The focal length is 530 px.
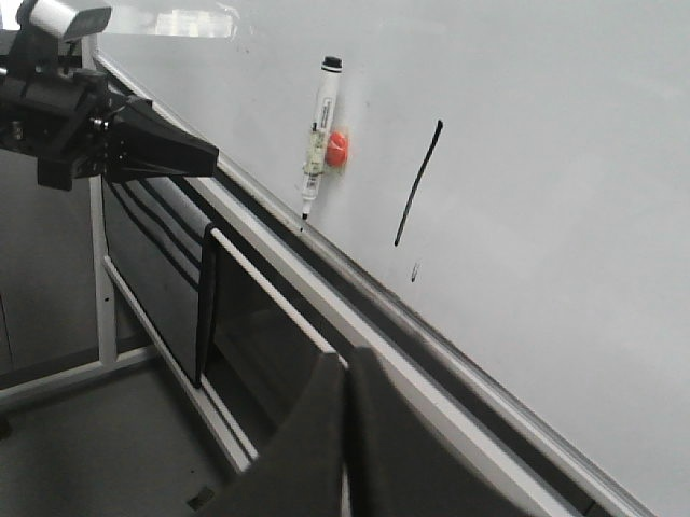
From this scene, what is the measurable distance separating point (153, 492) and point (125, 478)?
0.071m

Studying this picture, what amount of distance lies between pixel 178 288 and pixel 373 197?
0.466 metres

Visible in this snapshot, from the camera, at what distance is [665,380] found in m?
0.267

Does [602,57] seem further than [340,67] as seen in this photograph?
No

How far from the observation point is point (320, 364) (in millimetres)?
102

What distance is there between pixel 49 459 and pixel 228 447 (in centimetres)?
63.9

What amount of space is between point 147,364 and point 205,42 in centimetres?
103.8

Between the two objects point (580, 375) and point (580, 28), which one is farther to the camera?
point (580, 375)

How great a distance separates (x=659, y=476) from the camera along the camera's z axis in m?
0.280

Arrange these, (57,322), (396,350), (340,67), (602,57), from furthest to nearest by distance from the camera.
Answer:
(57,322) → (396,350) → (340,67) → (602,57)

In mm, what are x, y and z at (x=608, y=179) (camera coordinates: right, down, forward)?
(131, -34, 269)

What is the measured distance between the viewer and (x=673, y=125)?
9.54 inches

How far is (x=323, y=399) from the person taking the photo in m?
0.089

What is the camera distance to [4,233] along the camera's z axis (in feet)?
3.175

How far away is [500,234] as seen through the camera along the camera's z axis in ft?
1.063

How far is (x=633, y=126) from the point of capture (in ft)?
0.838

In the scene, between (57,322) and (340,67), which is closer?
(340,67)

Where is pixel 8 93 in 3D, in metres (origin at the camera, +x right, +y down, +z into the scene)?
(-0.215, -0.097, 0.336)

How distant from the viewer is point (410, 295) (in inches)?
15.66

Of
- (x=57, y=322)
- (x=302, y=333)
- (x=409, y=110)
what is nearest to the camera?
(x=409, y=110)

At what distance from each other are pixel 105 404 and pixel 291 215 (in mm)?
1031

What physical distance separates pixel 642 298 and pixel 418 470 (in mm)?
242

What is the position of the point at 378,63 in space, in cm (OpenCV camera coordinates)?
(2.1, -13.1, 37.6)
